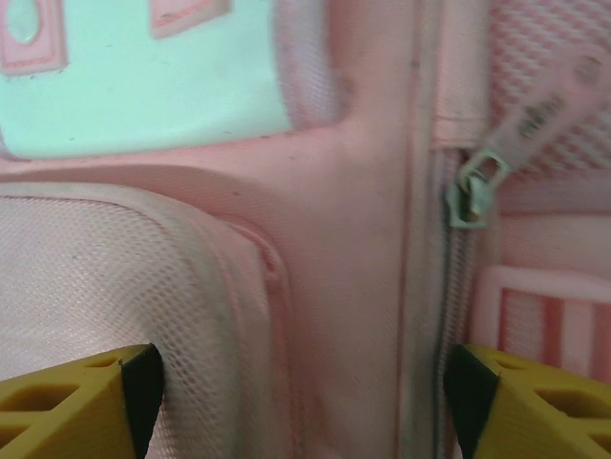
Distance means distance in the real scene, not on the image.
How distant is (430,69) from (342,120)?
0.083 ft

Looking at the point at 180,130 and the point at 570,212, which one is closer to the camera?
the point at 570,212

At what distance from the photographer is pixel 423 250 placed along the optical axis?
3.83 inches

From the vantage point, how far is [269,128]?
112mm

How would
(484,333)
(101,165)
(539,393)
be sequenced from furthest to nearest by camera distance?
1. (101,165)
2. (484,333)
3. (539,393)

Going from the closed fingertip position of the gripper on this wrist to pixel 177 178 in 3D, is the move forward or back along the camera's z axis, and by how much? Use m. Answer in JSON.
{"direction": "forward", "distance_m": 0.029}

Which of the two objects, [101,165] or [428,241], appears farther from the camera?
[101,165]

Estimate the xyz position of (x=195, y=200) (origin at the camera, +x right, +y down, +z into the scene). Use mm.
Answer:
(-35, -9, 122)

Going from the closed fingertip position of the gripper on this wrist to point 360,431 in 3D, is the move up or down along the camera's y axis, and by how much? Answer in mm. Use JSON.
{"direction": "down", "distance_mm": 27}

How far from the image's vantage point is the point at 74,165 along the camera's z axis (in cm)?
14.0

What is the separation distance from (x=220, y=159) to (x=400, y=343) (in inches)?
3.00

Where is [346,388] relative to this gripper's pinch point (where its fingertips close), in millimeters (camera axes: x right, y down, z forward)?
(12, 14, 18)

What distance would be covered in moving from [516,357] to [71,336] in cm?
11.4

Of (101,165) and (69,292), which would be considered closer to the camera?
(69,292)

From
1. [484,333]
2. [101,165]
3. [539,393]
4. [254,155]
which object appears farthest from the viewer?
[101,165]

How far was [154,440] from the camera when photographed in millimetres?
93

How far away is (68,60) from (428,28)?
0.399 ft

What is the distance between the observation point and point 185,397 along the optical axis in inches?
3.51

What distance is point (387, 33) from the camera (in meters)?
0.097

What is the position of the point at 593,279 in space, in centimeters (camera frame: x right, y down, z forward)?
(6.5, 1.2, 8.4)

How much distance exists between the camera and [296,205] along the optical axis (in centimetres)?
10.9

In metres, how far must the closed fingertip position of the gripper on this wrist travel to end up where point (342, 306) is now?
0.021

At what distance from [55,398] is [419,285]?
8.5 centimetres

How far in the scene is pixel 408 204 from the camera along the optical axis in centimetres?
9.8

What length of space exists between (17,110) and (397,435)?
0.177 metres

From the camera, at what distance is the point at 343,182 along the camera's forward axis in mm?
103

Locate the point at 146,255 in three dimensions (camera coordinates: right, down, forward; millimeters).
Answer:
(-39, 7, 94)
